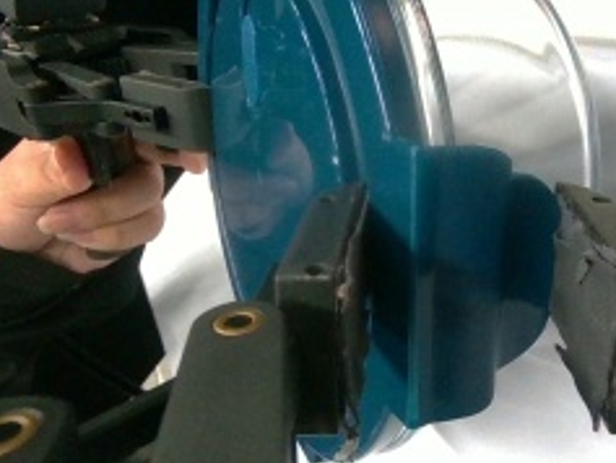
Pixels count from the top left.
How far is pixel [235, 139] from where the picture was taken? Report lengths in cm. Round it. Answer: Roughly 20 cm.
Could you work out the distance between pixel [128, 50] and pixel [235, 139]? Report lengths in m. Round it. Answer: 0.10 m
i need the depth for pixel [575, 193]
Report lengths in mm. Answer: 90 mm.
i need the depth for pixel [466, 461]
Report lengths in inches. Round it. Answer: The camera is 7 in from pixel [466, 461].
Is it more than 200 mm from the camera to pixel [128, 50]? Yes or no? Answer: yes
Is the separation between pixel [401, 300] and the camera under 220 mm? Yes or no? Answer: yes
